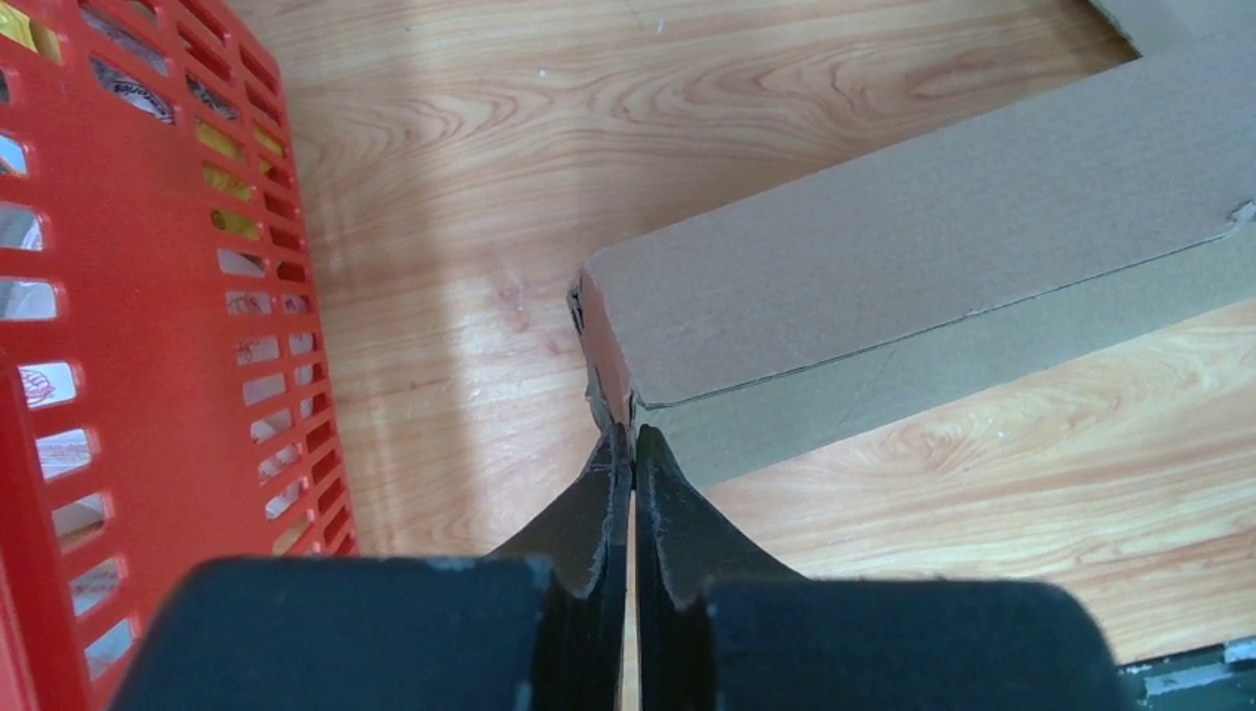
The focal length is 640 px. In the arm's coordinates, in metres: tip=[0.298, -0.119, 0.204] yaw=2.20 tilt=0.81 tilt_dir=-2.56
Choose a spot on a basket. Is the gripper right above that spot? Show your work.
Basket: at (172, 465)
Spot straight below the gripper: (614, 365)
Error right in the picture ≈ -0.126 m
Error up in the picture ≈ -0.016 m
Picture right, in the arm's axes = (cos(yaw), sin(yaw)) = (cos(2.20), sin(2.20)) = (-0.589, 0.808)
Picture up, in the arm's axes = (-sin(yaw), cos(yaw)) = (-0.808, -0.589)
Move = error right · picture right + error up · picture up = -0.126 · (-0.589, 0.808) + (-0.016) · (-0.808, -0.589) = (0.087, -0.092) m
New position = tip + move = (0.298, -0.119) + (0.087, -0.092) = (0.385, -0.211) m
Distance to move = √(0.087² + (-0.092)²) = 0.127 m
Lined up (within 0.02 m)? 0.127 ≥ 0.02, so no
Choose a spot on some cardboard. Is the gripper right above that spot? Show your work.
Cardboard: at (1031, 236)
Spot straight below the gripper: (614, 365)
Error right in the picture ≈ 0.106 m
Error up in the picture ≈ 0.051 m
Picture right, in the arm's axes = (cos(yaw), sin(yaw)) = (cos(2.20), sin(2.20)) = (-0.589, 0.808)
Picture up, in the arm's axes = (-sin(yaw), cos(yaw)) = (-0.808, -0.589)
Move = error right · picture right + error up · picture up = 0.106 · (-0.589, 0.808) + 0.051 · (-0.808, -0.589) = (-0.104, 0.056) m
New position = tip + move = (0.298, -0.119) + (-0.104, 0.056) = (0.194, -0.063) m
Distance to move = √((-0.104)² + 0.056²) = 0.118 m
Lined up (within 0.02 m)? 0.118 ≥ 0.02, so no
